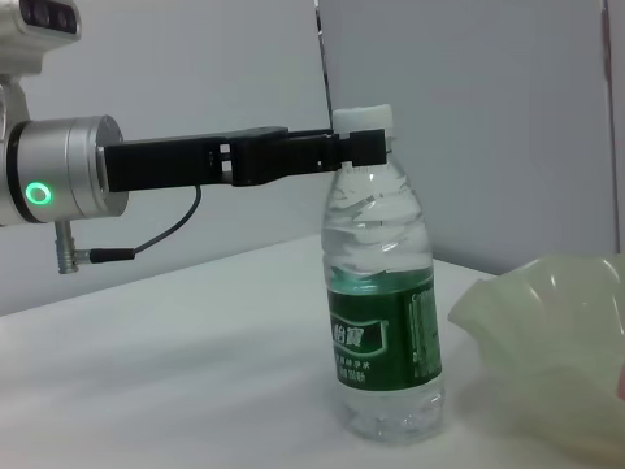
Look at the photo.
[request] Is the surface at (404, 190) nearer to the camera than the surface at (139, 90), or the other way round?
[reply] The surface at (404, 190), it seems.
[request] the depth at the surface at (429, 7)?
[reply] Estimated at 708 mm.
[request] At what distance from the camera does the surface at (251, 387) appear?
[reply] Roughly 533 mm from the viewpoint.
